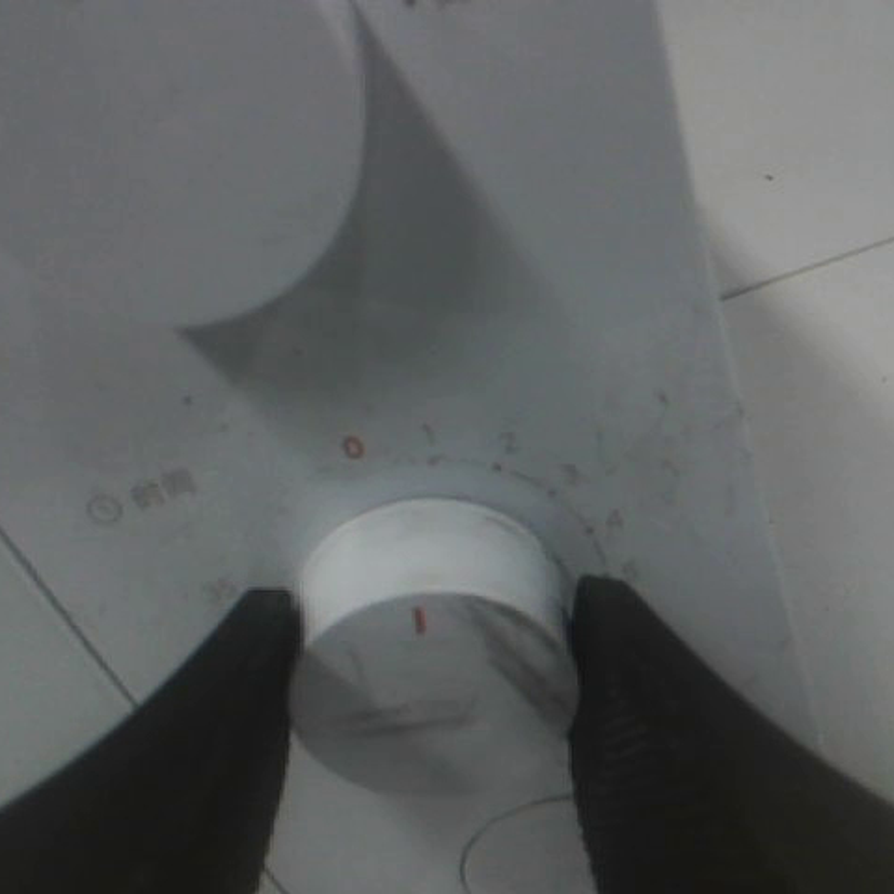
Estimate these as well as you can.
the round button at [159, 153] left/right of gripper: left
